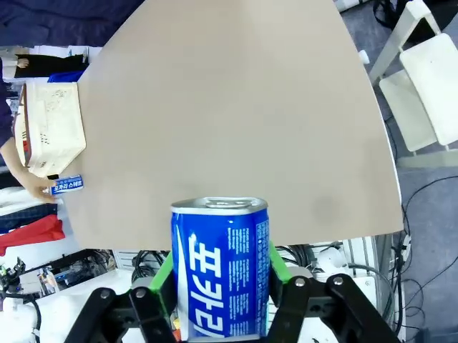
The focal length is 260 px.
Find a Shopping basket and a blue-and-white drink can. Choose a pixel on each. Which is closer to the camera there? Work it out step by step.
Shopping basket: pixel (51, 118), depth: about 66.3 cm
Blue-and-white drink can: pixel (220, 267), depth: about 9.7 cm
Depths: 9.7 < 66.3
Answer: blue-and-white drink can
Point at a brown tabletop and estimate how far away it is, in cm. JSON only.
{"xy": [236, 99], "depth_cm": 40.3}
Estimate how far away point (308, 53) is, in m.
0.321
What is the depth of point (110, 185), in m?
0.692
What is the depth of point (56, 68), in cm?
207.5
